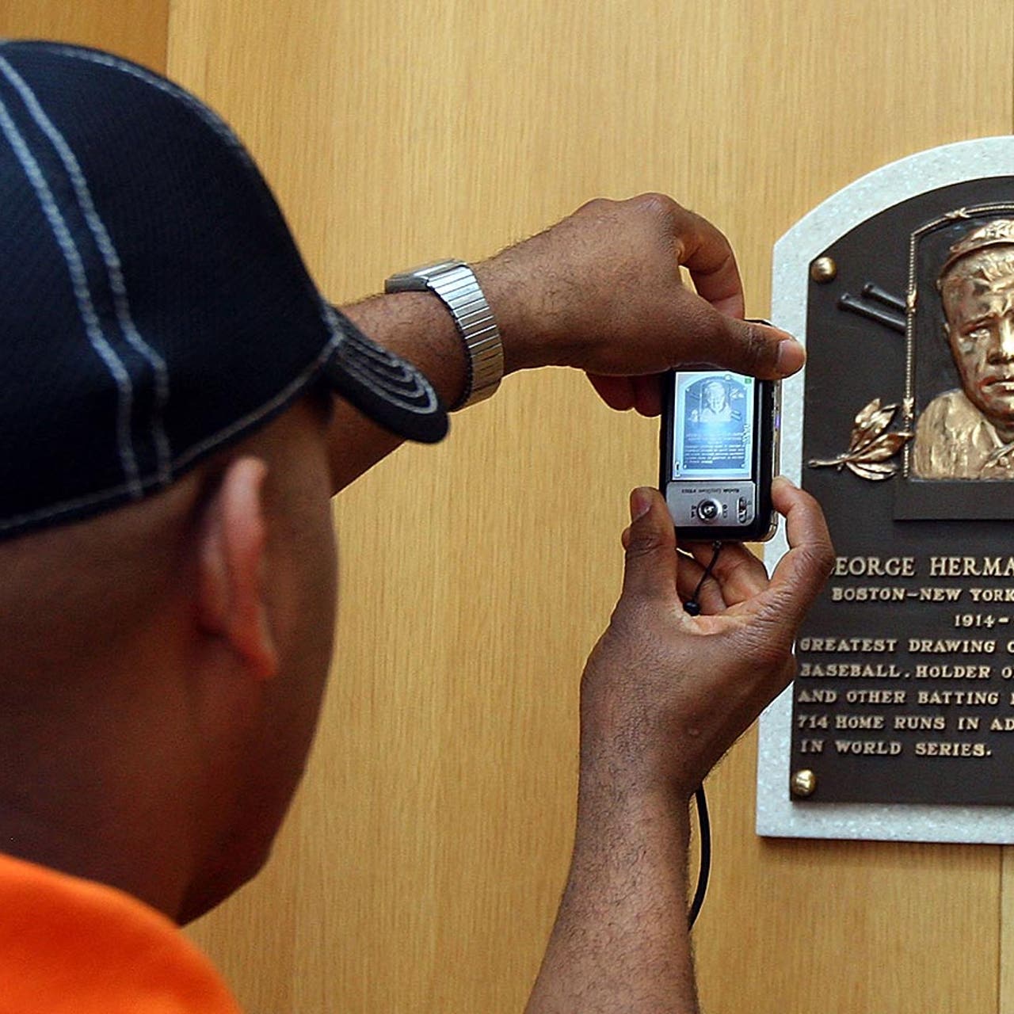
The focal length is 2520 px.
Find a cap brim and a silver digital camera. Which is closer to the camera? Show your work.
Cap brim: at (383, 384), depth ≈ 81.3 cm
Silver digital camera: at (720, 455), depth ≈ 114.9 cm
Depths: 81.3 < 114.9
Closer to the camera: cap brim
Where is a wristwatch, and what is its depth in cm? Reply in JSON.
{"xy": [466, 321], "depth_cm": 108.1}
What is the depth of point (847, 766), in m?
1.300
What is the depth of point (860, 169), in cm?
135.5
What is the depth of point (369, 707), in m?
1.423
